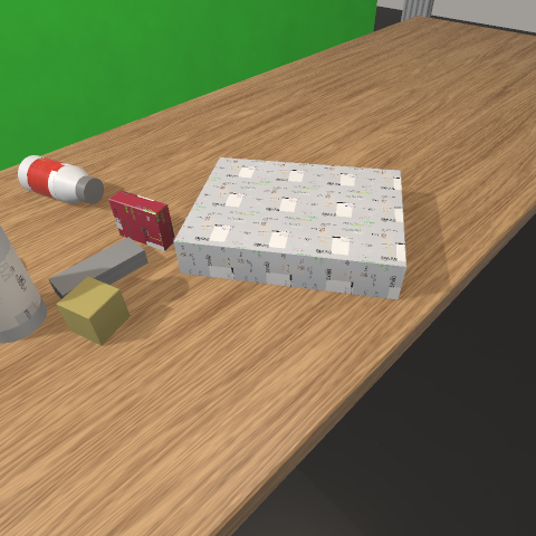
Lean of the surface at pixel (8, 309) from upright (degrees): 0
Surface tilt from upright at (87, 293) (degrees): 90
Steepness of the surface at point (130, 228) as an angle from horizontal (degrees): 90
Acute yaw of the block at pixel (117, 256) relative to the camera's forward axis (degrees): 46
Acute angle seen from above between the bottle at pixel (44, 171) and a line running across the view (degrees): 26
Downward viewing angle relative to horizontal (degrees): 43
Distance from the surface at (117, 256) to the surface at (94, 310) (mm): 88
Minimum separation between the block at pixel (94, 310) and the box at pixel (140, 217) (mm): 84
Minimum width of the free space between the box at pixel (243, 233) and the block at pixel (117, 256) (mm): 38
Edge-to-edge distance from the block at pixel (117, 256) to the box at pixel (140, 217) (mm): 12
